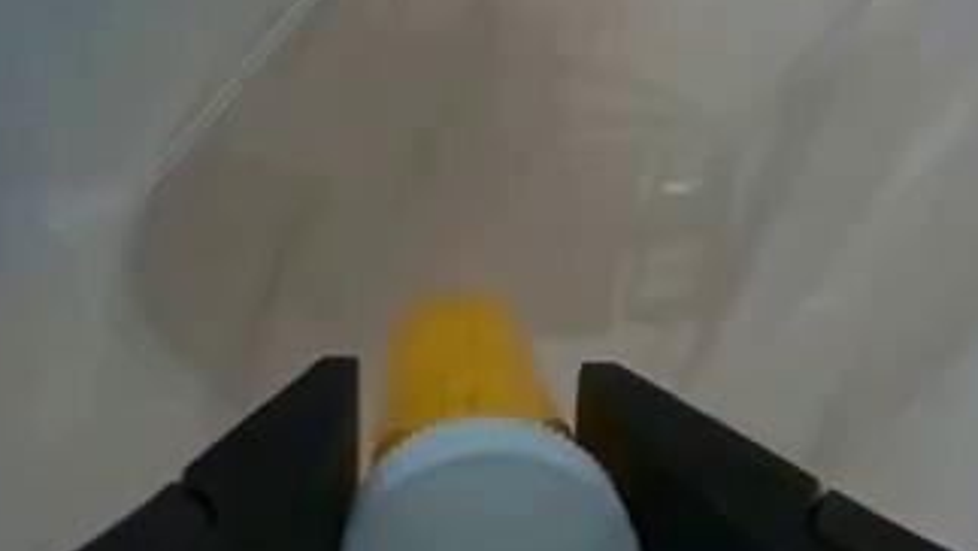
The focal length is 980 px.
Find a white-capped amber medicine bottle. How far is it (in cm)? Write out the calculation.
Position in the image: (473, 525)
Opposite edges: (360, 481), (638, 543)
Size in the image = sqrt((638 - 360)^2 + (543 - 481)^2) = 285 px
Physical size ≈ 2.4 cm
Depth = focal length * physical size / size in the image = 980 * 2.4 / 285 = 8.3 cm
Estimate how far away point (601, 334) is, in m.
0.155
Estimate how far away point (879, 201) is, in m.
0.151
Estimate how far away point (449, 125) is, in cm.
15.0
